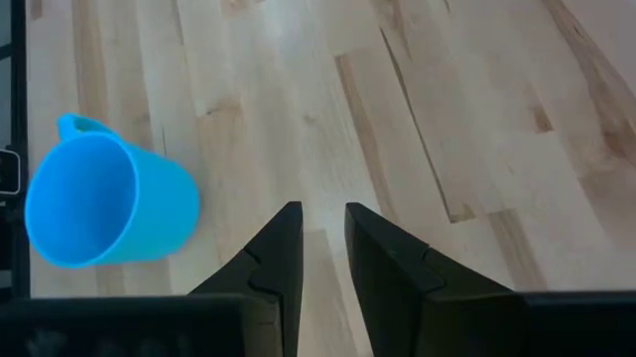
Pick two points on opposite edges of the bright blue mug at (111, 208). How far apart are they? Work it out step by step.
Real size ≈ 10.9 cm
Edge pixels: (35, 175), (185, 240)
Apparent size = √((185 - 35)² + (240 - 175)²) = 163 px
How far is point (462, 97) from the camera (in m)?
0.272
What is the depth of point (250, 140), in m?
0.306
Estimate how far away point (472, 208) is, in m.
0.252
